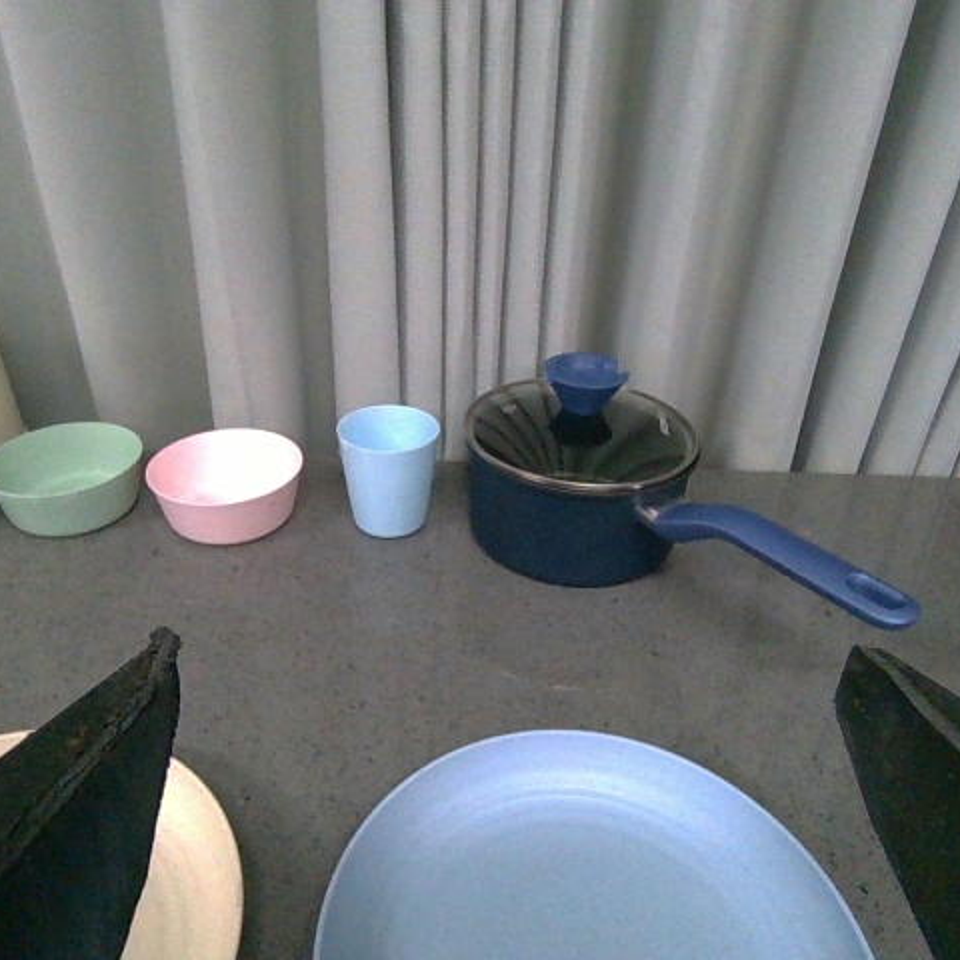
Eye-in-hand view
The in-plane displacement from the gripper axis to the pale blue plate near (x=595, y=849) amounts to 6.6 centimeters right and 26.4 centimeters down.
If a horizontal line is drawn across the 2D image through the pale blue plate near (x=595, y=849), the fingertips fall above it.
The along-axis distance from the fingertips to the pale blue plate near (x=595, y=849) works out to 16.3 centimeters.
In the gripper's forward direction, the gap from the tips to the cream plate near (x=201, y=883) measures 13.1 centimeters.
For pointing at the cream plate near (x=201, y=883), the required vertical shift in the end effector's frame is down.
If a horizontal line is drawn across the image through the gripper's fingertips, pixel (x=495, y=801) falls below it.
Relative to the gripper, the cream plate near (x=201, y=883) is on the left.
